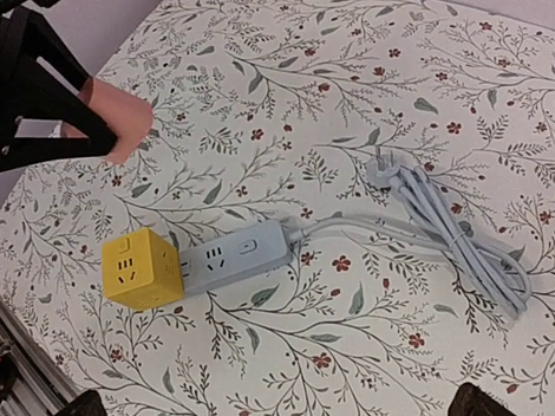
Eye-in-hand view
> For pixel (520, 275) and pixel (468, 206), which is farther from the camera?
Pixel (468, 206)
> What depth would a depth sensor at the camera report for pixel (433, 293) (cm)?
Roughly 35.1 cm
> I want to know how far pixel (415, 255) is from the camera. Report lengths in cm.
Roughly 37.2 cm
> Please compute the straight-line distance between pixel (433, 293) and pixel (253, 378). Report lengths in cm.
Roughly 18.9 cm
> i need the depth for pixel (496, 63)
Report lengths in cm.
Roughly 44.1 cm
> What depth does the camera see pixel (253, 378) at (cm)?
Roughly 36.4 cm
